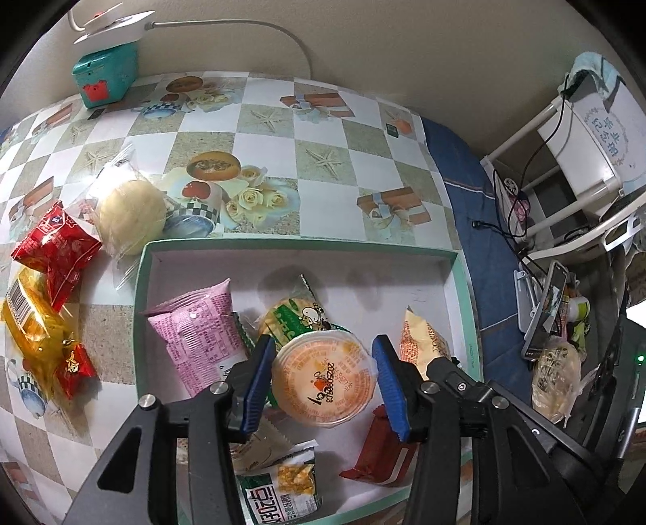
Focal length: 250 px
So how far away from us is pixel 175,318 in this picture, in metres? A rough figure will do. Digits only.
0.13
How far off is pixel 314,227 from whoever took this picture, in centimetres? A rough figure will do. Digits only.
22
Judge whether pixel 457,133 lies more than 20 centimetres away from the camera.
Yes.
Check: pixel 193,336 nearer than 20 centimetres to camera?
Yes.
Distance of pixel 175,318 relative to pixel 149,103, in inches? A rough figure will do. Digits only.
11
